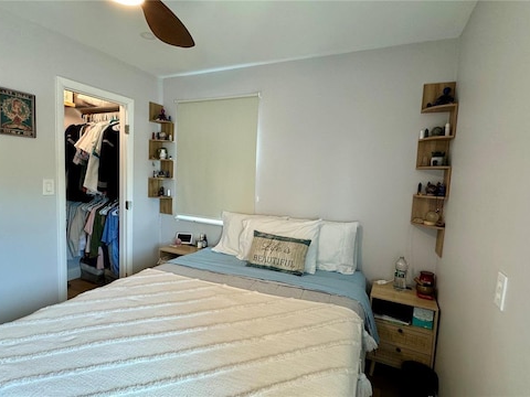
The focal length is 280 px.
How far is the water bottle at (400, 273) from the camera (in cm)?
216.8
